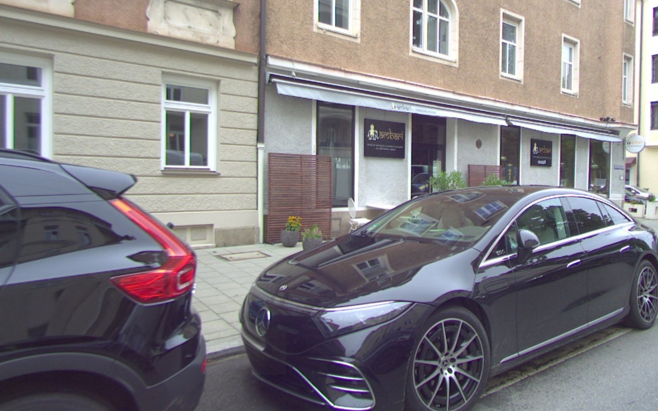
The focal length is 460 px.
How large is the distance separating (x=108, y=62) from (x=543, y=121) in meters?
13.2

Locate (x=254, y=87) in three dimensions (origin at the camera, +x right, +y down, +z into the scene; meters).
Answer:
(-1.53, -2.36, 9.59)

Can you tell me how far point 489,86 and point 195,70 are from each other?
917cm

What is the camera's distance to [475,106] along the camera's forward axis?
13603mm

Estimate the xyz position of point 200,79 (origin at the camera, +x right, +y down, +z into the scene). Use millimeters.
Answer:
(-2513, -2394, 9200)

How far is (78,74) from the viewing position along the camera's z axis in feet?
25.8

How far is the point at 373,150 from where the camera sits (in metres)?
11.5

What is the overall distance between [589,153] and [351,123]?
49.2 feet

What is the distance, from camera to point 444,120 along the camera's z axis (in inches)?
525

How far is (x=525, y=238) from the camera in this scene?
4.55 metres

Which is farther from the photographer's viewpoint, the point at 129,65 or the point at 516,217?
the point at 129,65

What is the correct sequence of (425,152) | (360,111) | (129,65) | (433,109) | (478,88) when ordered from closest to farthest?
1. (129,65)
2. (360,111)
3. (433,109)
4. (478,88)
5. (425,152)

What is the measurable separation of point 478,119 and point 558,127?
453 cm

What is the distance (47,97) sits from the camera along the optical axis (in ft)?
25.7

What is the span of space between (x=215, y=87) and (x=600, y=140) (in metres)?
17.5

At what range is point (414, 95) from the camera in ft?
40.0

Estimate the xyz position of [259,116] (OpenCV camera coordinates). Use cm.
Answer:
(-143, -178, 967)

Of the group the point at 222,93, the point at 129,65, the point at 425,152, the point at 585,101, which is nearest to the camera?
the point at 129,65

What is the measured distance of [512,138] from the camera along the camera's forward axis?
50.5ft

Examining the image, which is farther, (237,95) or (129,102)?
(237,95)

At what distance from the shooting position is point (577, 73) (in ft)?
56.1

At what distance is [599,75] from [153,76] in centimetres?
1725

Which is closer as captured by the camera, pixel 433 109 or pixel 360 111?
pixel 360 111
